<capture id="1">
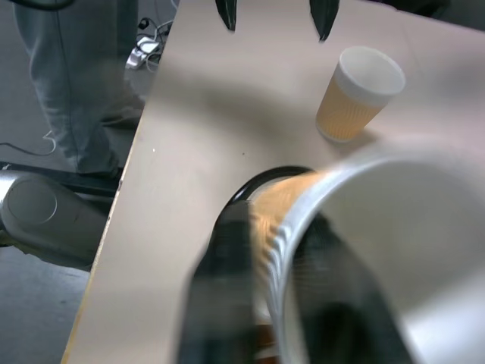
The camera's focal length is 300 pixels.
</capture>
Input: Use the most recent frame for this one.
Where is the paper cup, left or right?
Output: right
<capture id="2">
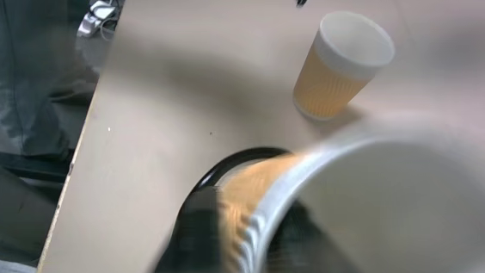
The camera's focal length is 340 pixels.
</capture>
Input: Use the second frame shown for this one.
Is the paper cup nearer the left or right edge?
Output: right
